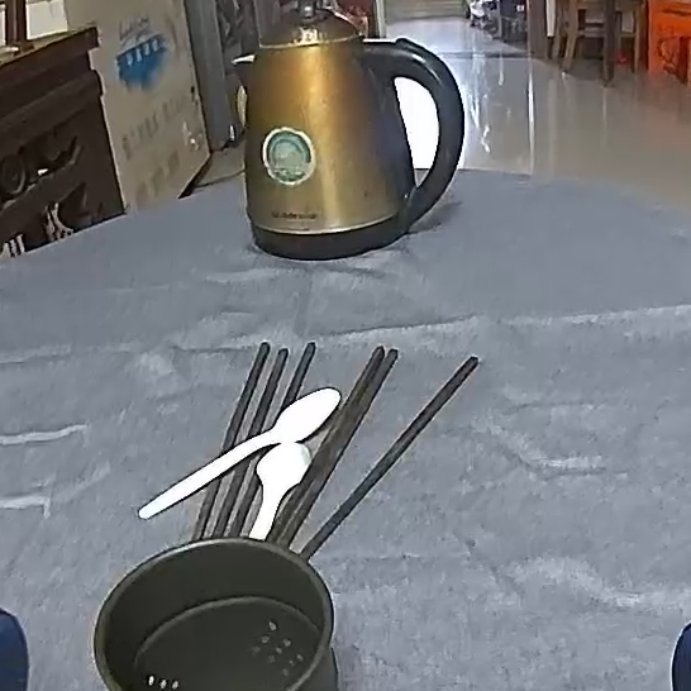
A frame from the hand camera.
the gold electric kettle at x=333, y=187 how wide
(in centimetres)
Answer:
Something like 19.7 centimetres.
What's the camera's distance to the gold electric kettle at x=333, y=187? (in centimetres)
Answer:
Approximately 67.5 centimetres.
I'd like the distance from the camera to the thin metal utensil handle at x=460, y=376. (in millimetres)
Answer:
The depth is 529 millimetres.
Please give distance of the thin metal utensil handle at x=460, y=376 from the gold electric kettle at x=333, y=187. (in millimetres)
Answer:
Best guess: 240 millimetres.
